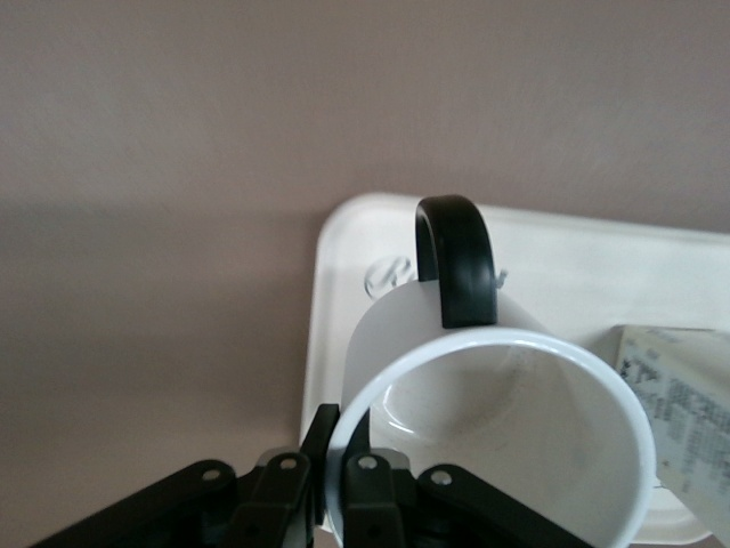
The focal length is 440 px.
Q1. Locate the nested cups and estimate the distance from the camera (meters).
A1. nested cups not visible

Q2. Find which of the spot at pixel (430, 352) and the spot at pixel (697, 507) lies farther from the camera.
A2. the spot at pixel (697, 507)

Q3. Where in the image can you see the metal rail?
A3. not in view

Q4. distance from camera to the cup seen at (502, 421)?
A4. 0.195 metres

Q5. Could you tell me how far apart the spot at pixel (488, 77) and the spot at pixel (488, 38) really are?
A5. 0.020 metres

